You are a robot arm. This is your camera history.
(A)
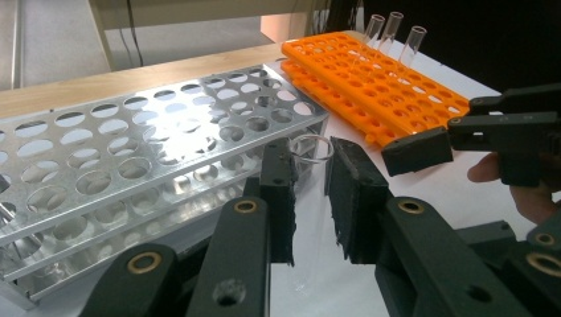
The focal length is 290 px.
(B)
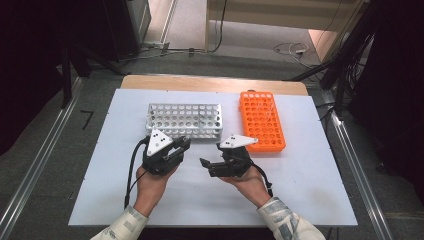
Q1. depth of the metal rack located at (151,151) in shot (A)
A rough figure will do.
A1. About 19 cm

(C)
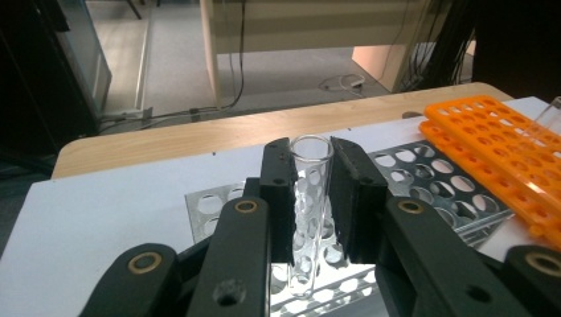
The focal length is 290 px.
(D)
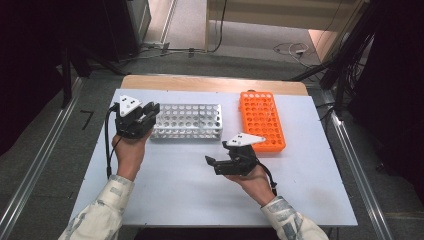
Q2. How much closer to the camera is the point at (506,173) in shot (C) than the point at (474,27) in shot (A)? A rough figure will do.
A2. 65 cm

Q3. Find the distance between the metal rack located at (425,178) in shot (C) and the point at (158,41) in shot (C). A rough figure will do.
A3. About 266 cm

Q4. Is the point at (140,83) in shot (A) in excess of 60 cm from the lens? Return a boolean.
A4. False

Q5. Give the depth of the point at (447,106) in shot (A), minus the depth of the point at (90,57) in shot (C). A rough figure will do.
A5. -115 cm

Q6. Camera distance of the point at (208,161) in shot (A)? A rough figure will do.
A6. About 20 cm

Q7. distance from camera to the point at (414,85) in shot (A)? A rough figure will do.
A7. About 35 cm

